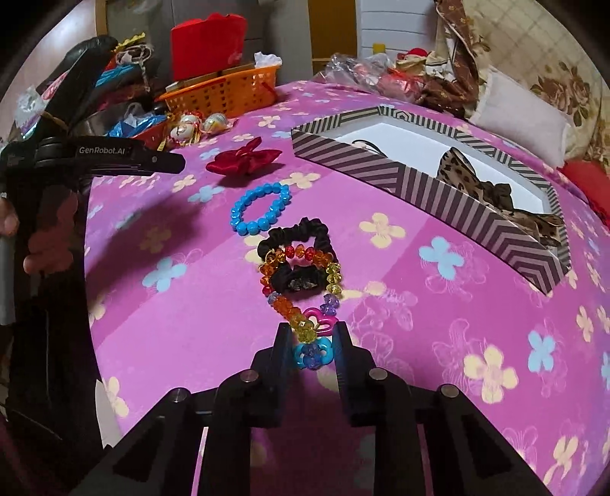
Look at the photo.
**Question:** What's the depth to the point at 434,427?
**Answer:** 56 mm

**Question:** closest to cam between the point at 137,258 and the point at 330,295?
**Answer:** the point at 330,295

**Question:** depth of the point at 446,205
**Answer:** 170 mm

**Question:** Camera distance of the point at 382,250?
**Answer:** 168 mm

**Question:** What depth would a depth sensor at the camera report for the point at 170,126?
**Answer:** 353 mm

**Question:** Tell me if the point at 220,126 is nearer to the camera than 160 mm. (yes/no)
**Answer:** no

**Question:** The point at 330,295 and the point at 220,126: distance?
**Answer:** 413 mm

